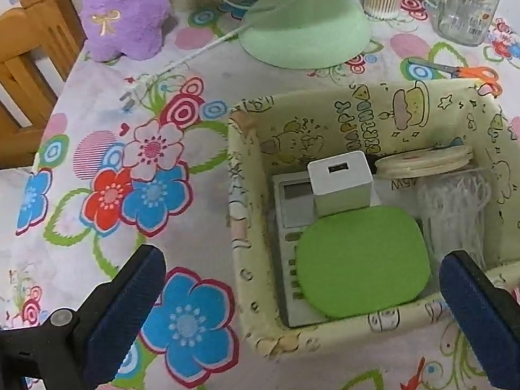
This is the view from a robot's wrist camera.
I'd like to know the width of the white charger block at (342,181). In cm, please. 3.9cm
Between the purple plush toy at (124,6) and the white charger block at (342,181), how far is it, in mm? 342mm
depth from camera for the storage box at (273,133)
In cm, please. 24.0cm
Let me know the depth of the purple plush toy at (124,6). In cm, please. 33.9cm
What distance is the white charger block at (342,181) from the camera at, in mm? 210mm
